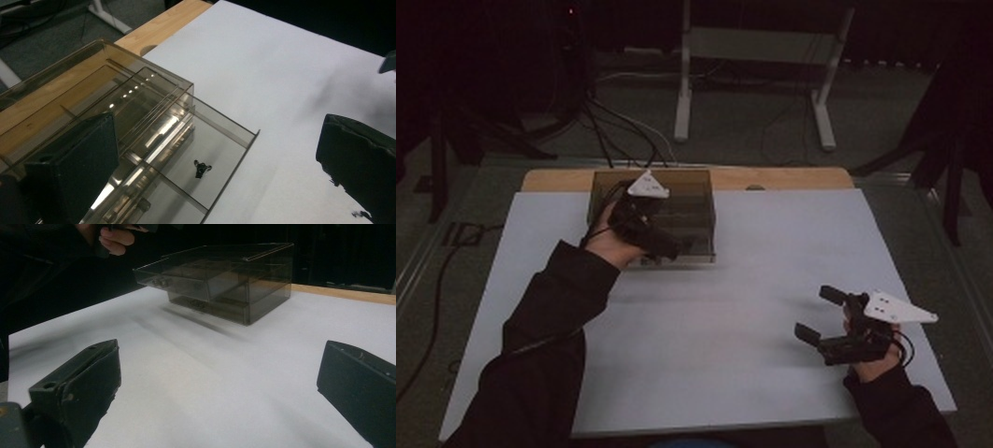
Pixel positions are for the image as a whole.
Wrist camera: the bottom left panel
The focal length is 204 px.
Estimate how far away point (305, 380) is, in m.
0.218
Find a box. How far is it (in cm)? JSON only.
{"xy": [252, 294], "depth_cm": 31.5}
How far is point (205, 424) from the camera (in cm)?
19.1
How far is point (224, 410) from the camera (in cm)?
20.1
